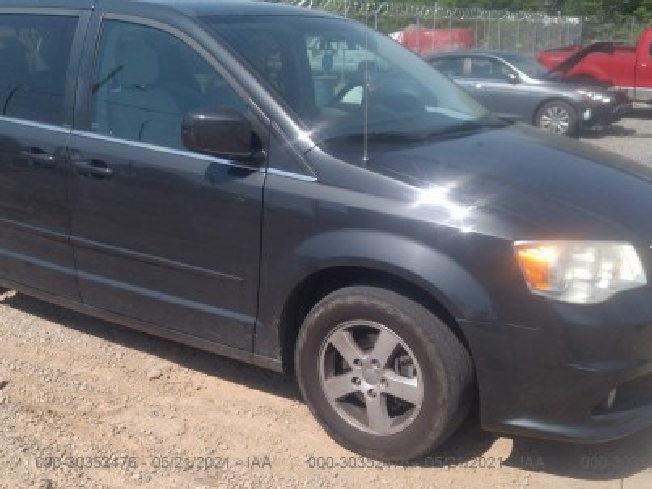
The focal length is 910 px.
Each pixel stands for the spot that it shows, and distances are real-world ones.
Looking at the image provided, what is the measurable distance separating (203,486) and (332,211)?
1224mm

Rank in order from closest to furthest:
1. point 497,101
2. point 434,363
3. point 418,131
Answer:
1. point 434,363
2. point 418,131
3. point 497,101

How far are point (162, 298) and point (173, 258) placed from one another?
0.77 feet

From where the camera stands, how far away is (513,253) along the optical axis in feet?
11.2

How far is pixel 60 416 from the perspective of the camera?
4.22m

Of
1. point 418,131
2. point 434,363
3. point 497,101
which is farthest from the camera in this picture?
point 497,101

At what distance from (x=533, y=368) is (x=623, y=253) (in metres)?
0.56

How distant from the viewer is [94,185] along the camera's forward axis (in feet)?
14.5

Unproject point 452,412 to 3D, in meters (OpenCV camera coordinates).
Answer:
(0.49, 0.65, 3.57)

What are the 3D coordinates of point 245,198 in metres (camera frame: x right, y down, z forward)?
(-0.35, -0.20, 3.95)

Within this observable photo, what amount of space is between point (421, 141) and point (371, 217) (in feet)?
2.16

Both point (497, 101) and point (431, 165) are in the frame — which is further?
point (497, 101)

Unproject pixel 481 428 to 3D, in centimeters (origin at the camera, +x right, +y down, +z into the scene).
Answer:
(65, 77, 382)

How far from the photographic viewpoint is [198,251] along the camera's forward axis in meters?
4.14

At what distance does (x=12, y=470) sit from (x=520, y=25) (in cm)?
2589

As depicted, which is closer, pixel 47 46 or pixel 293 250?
pixel 293 250

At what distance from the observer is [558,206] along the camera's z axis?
11.8 feet

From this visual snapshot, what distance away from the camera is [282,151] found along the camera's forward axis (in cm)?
391

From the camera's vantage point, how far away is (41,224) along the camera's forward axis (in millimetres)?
4737

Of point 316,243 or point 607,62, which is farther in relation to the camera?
point 607,62

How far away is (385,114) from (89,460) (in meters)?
2.06

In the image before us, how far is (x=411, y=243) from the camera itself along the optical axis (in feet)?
11.7

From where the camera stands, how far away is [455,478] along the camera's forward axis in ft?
12.1
